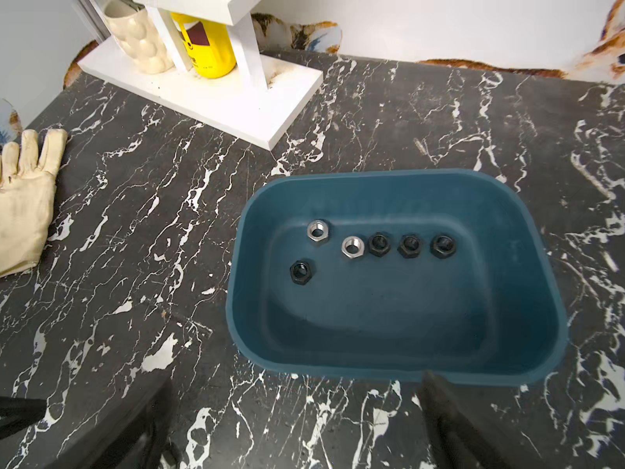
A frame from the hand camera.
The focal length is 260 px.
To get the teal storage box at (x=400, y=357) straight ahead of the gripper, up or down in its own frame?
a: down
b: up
a: down
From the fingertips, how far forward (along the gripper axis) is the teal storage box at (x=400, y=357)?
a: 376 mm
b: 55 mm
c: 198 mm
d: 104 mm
d: 104 mm
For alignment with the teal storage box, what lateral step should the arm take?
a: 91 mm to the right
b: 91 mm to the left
a: 91 mm to the right
